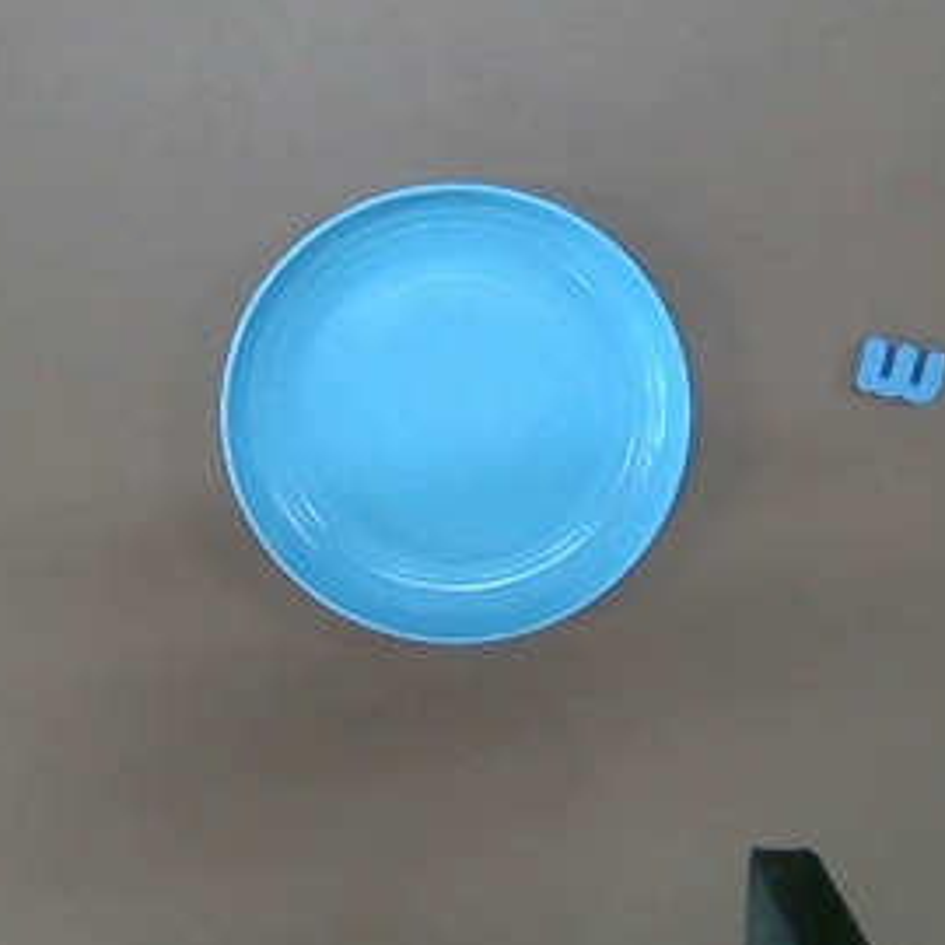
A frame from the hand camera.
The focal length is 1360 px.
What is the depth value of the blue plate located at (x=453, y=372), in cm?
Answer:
58.5 cm
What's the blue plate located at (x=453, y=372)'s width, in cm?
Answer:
19.4 cm
